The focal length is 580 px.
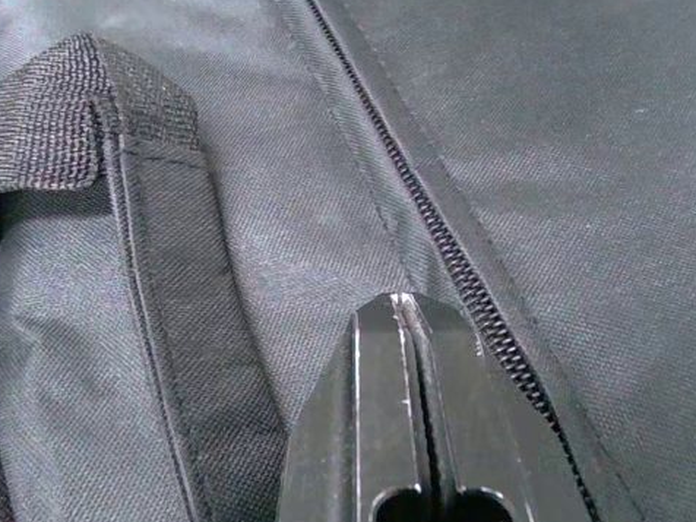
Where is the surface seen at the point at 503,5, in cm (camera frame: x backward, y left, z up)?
(-14.2, -3.9, 6.3)

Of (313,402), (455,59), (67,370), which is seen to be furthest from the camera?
(455,59)

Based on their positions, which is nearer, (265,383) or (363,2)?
(265,383)

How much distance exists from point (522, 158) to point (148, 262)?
0.250 ft

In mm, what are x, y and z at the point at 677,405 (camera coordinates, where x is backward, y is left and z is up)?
(-92, -53, -23)

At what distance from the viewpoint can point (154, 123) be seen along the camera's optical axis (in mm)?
117

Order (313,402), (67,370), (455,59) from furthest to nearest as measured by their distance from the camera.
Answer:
(455,59) > (67,370) > (313,402)

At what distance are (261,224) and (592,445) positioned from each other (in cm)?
7.1

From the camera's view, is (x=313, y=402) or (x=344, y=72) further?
(x=344, y=72)

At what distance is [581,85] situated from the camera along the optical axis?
0.406 feet

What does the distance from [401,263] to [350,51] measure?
0.06 meters

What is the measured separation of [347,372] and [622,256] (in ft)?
0.21

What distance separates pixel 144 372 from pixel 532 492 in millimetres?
62

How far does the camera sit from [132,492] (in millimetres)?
84

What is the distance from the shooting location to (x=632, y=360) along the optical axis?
0.10 m

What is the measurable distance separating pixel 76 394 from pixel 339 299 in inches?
1.85

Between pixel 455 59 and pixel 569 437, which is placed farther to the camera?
pixel 455 59

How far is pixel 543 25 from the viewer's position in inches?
5.34

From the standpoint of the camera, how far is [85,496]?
0.278 ft

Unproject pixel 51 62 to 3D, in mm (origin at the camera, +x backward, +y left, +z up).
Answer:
(-116, 60, 40)

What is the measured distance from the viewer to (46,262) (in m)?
0.11

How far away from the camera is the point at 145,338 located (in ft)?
0.31

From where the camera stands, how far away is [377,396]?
0.224 ft
